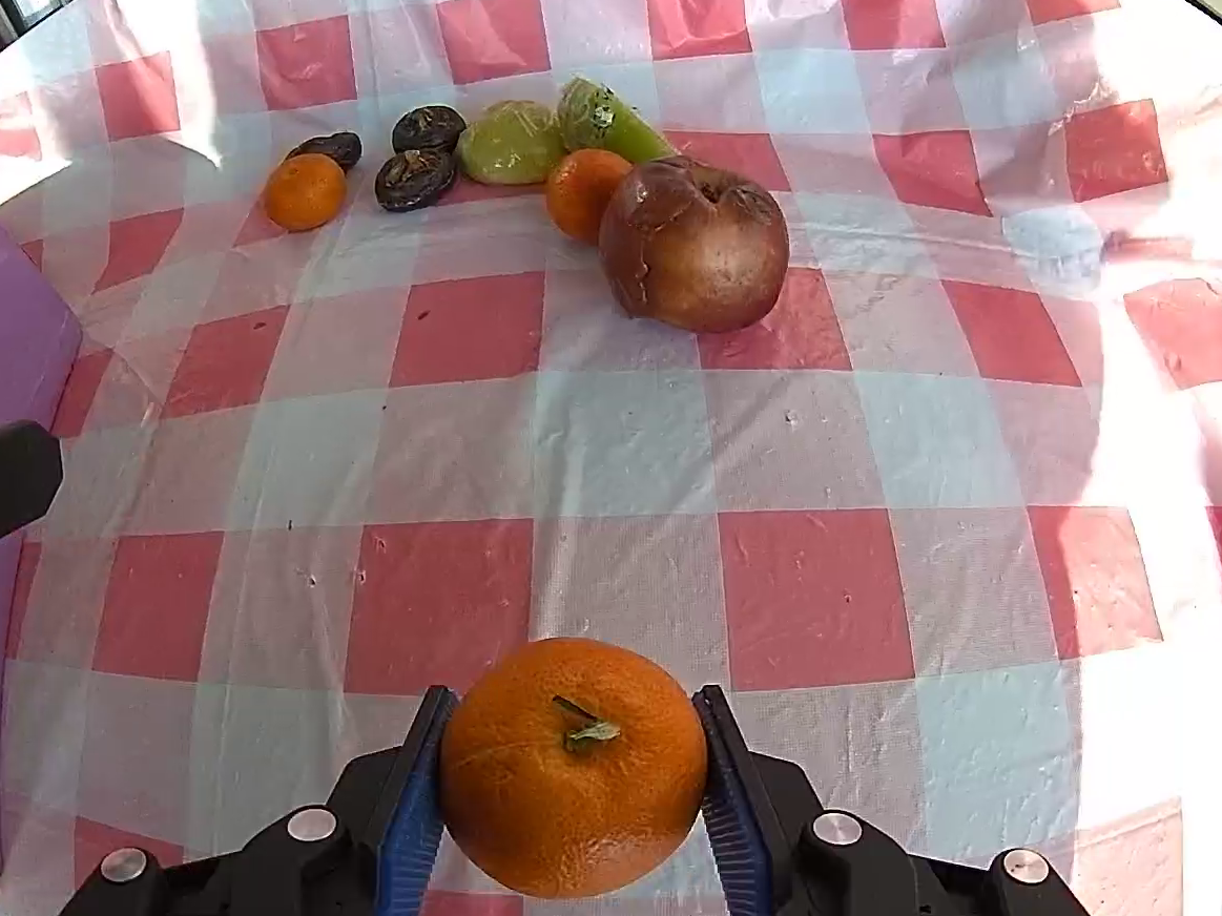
Q: Treated as a south-up map, would the wrinkled brown apple lie to the north of the orange seen at (572, 760)?
[A] yes
[B] no
A: B
Q: Pushing the red-and-white checked cloth seen at (1033, 533) rightward: does that bring it nearer the image centre?
[A] yes
[B] no
A: B
Q: In a camera coordinate system whose z axis points into the scene, would the orange seen at (572, 760) sit at a higher z than the wrinkled brown apple?
[A] no
[B] yes
A: A
Q: Which side of the red-and-white checked cloth seen at (1033, 533) would you tap to send it away from the middle of the picture, right or left?
[A] left
[B] right
A: A
